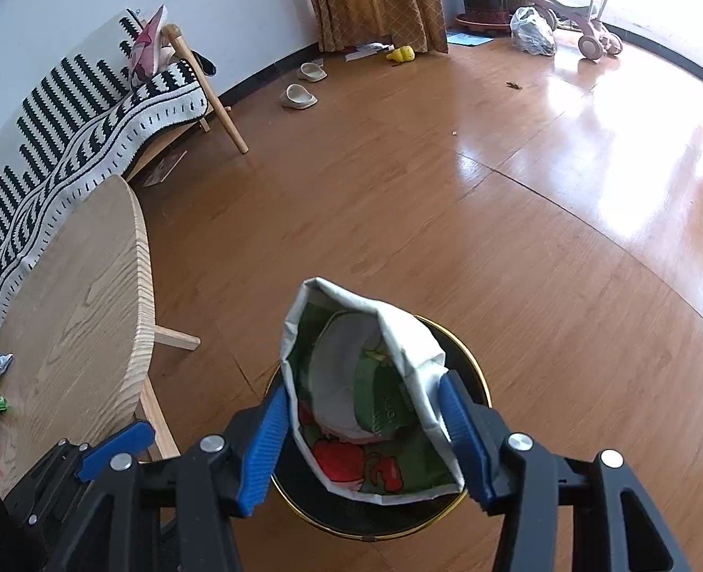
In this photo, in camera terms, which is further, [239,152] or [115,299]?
[239,152]

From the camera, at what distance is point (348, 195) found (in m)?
0.85

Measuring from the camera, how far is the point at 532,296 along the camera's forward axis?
55.8 centimetres

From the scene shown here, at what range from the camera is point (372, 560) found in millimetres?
392

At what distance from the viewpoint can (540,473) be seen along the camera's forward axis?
0.188 ft

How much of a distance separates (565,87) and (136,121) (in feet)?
5.25

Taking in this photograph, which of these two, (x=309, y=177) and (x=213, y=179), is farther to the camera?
(x=213, y=179)

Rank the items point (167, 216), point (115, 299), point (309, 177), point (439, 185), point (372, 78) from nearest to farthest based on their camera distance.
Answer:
point (115, 299)
point (439, 185)
point (309, 177)
point (167, 216)
point (372, 78)

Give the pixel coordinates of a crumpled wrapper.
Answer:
(365,399)

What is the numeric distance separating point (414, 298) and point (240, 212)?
2.088 feet

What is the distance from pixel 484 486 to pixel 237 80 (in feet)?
6.97

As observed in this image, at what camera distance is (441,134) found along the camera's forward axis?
0.90 metres

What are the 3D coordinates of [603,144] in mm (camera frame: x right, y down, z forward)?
(777, -457, 716)

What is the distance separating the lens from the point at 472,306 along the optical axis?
1.925 ft

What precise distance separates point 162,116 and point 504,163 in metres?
1.07

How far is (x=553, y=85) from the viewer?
3.127ft

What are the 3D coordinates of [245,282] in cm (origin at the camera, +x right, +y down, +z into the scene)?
(-27.1, -1.1, 79.9)

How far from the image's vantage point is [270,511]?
1.567 ft

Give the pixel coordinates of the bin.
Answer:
[476,373]
